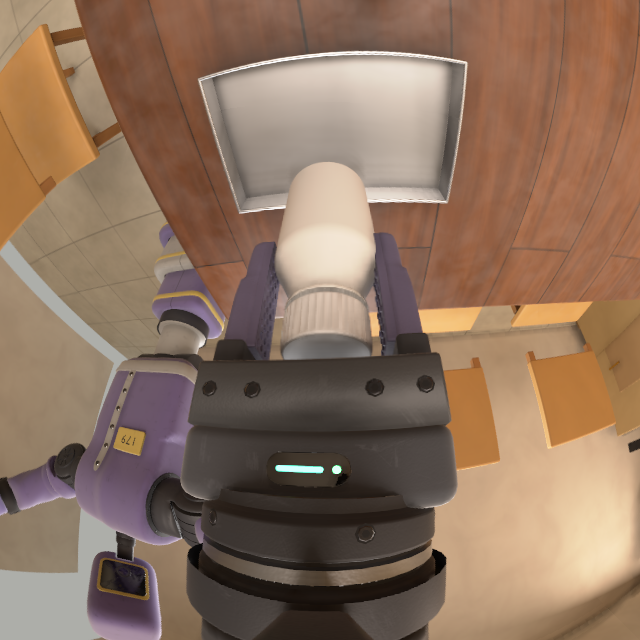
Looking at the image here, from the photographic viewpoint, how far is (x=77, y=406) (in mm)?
2018

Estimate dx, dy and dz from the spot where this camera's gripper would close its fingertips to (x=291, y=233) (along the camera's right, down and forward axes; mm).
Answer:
(-13, -1, -21)

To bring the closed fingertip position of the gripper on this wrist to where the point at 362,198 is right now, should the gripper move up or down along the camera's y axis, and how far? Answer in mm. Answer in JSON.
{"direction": "up", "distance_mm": 27}

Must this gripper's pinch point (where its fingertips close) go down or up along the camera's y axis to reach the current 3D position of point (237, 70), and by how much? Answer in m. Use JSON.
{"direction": "up", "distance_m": 0.166}

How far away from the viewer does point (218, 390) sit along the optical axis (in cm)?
7.1

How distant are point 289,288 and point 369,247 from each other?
0.035m

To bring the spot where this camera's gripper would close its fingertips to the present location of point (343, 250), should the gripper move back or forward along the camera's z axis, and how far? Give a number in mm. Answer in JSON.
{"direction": "back", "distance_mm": 27}

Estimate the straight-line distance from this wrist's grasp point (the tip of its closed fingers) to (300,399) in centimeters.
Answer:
7.9

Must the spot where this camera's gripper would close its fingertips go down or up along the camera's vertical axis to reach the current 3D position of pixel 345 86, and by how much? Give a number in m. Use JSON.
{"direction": "up", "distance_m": 0.173}

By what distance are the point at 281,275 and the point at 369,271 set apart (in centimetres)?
3.5

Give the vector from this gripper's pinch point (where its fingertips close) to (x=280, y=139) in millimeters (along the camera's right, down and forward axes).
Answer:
(-40, -143, 103)

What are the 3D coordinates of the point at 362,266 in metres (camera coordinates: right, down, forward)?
(0.016, -0.020, 0.103)

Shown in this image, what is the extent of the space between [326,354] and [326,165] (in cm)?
10.3

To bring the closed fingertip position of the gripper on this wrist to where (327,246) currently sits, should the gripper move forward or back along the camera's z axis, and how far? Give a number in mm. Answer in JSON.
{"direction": "back", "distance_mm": 27}

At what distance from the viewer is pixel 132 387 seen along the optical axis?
411 mm

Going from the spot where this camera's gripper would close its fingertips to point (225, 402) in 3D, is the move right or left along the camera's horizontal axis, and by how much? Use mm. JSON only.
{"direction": "left", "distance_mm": 27}

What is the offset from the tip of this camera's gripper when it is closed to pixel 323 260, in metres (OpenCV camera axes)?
(-0.001, 0.011, -0.028)

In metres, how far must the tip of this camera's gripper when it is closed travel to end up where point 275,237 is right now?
0.236

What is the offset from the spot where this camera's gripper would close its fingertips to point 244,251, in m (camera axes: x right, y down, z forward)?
(-0.105, -0.061, 0.236)

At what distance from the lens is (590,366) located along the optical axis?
78.8cm
